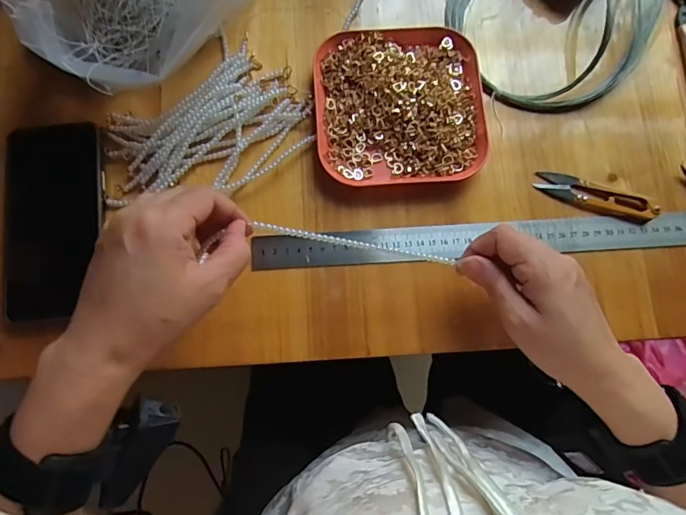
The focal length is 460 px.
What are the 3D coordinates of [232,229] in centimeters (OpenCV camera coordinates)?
(-7.0, -1.8, 29.3)

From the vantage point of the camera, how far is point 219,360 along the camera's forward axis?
0.36 m

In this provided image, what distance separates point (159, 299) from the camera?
249mm

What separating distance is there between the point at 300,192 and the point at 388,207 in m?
0.08

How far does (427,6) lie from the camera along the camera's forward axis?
433mm

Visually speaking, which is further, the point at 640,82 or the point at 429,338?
the point at 640,82

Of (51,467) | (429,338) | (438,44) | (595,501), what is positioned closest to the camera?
(595,501)

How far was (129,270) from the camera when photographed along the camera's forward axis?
0.24 metres

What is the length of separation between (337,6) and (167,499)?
52.4 cm

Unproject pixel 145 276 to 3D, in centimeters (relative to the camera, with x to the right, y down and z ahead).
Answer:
(-10.5, 1.0, 24.6)

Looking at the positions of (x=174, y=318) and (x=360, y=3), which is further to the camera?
(x=360, y=3)

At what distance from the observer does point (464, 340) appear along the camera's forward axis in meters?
0.37

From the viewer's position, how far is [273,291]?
379 millimetres

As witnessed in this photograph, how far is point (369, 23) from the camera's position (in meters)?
0.43

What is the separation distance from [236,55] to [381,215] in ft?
0.63

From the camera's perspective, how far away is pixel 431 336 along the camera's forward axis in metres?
0.37

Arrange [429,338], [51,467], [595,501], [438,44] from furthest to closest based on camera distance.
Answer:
[438,44]
[429,338]
[51,467]
[595,501]

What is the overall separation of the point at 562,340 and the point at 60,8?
451 millimetres

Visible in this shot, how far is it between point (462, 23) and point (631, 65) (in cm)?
15.6

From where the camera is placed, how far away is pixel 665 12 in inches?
16.74

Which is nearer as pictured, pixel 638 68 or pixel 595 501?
pixel 595 501

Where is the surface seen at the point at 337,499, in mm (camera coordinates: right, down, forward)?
(-3, 124, 237)

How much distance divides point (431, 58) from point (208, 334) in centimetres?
30.6
